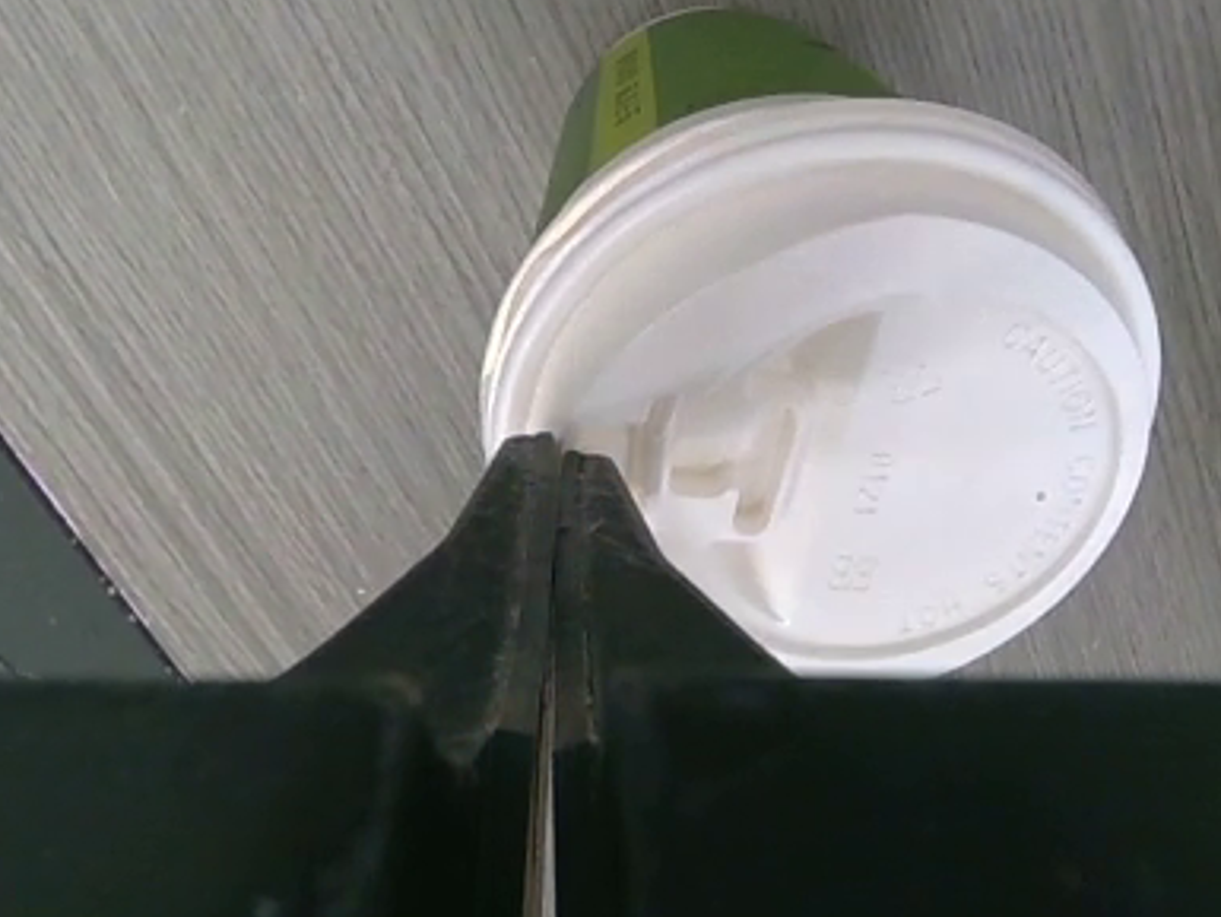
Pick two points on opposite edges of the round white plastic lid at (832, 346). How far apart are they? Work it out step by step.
Physical span ≈ 8.3 cm
Edges: (600, 178), (1104, 543)
Apparent span = √((1104 - 600)² + (543 - 178)²) = 622 px
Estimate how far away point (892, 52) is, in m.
0.26
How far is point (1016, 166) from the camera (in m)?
0.14
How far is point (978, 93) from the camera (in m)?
0.27
